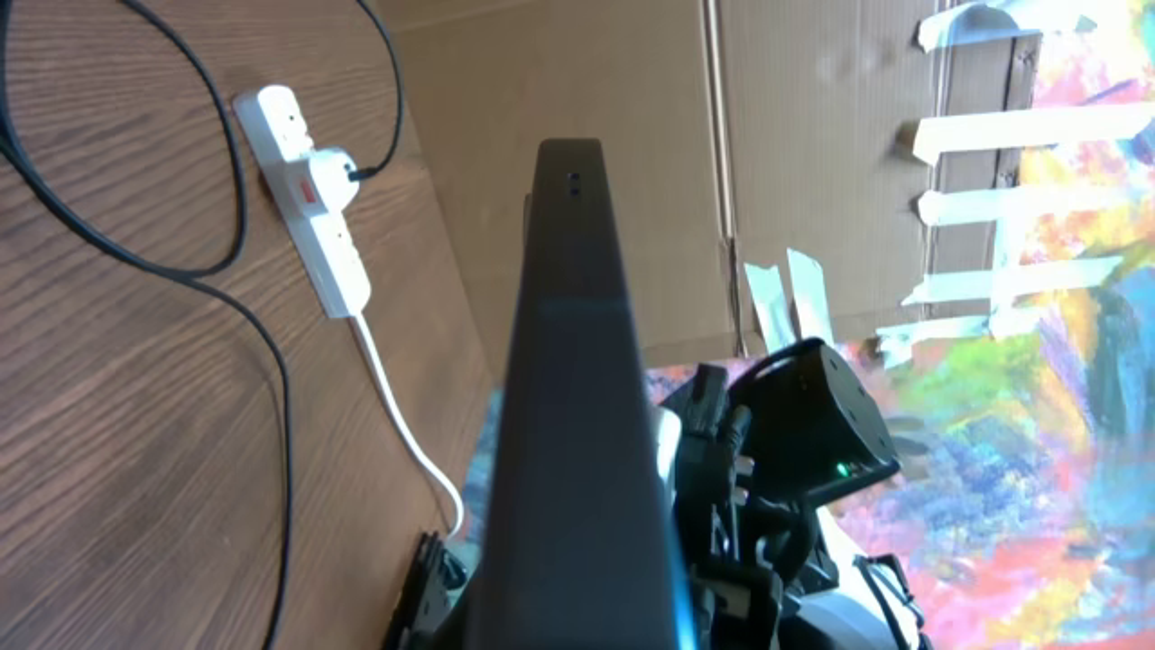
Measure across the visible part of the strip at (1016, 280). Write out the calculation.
Real size ≈ 30.9 cm
Opposite edges: (914, 291), (1110, 271)
Size in pixels = √((1110 - 914)² + (291 - 271)²) = 197 px
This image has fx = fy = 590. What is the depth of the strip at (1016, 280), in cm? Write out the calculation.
Depth = focal length · real size / size in pixels = 590 · 30.9 / 197 = 92.5 cm
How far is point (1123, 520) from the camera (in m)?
1.179
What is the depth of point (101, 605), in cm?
30.4
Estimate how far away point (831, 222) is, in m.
0.913
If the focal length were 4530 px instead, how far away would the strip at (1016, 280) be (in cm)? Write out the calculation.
Depth = focal length · real size / size in pixels = 4530 · 30.9 / 197 = 710.5 cm
